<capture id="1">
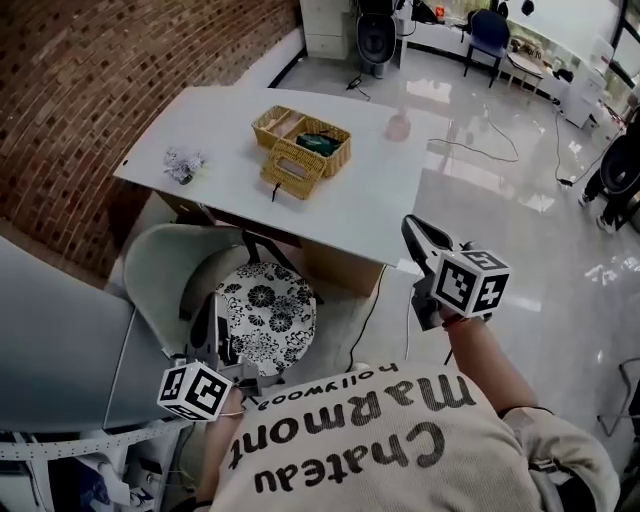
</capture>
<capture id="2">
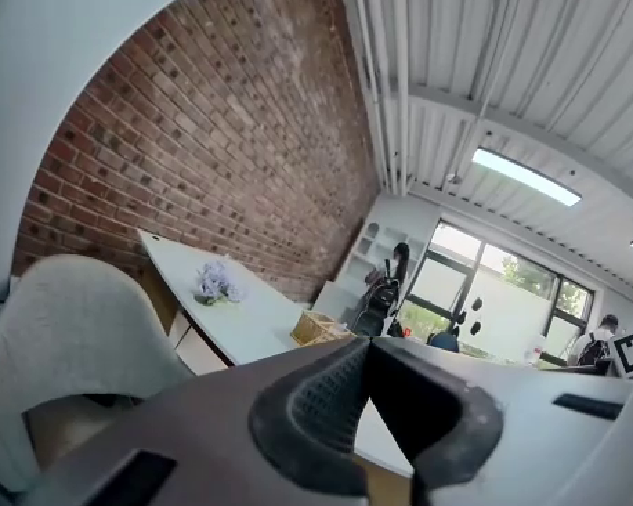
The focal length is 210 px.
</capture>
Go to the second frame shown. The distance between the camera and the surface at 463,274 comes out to 308.2 cm.
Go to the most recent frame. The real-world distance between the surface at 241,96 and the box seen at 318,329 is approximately 115.8 cm.
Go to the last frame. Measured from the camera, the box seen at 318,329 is 63.6 cm away.
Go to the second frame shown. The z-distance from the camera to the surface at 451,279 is 315.6 cm.
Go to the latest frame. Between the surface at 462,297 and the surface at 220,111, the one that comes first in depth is the surface at 220,111.
